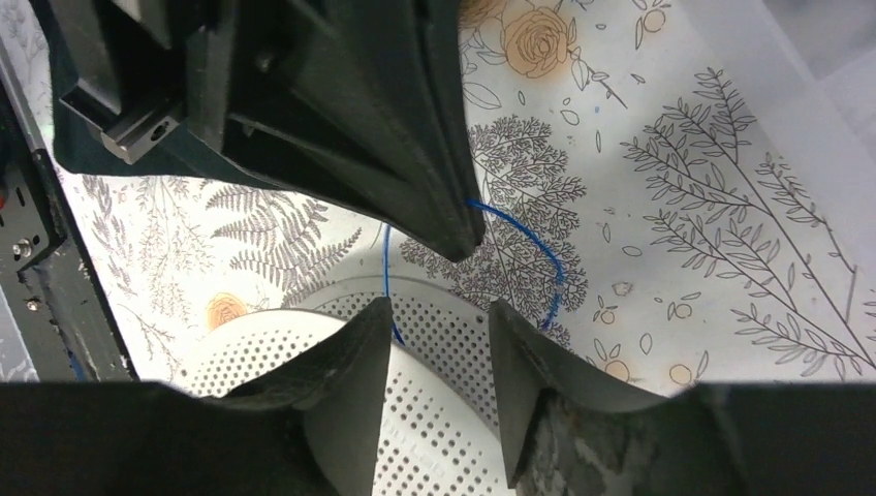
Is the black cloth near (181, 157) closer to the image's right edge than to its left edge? No
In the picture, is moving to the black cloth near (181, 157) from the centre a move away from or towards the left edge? Towards
